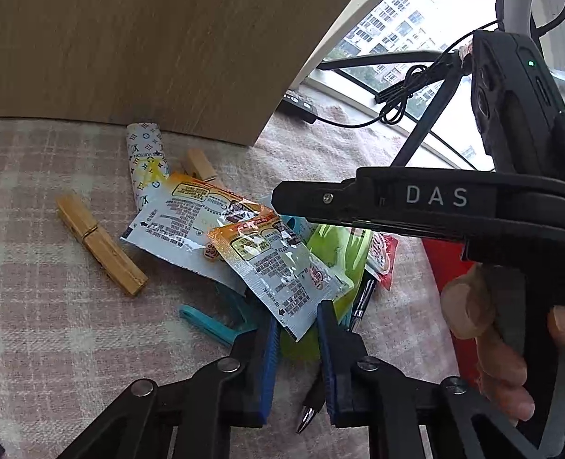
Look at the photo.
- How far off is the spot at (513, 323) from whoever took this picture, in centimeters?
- 9 cm from the camera.
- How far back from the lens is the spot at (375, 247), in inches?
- I'd estimate 9 in.
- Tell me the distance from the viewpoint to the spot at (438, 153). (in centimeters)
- The spot at (438, 153) sits about 54 cm away.
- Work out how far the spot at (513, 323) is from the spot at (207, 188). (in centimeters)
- 16 cm or so.
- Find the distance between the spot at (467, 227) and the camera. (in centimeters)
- The depth is 7 cm.
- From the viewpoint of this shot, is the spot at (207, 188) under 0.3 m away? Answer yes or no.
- yes
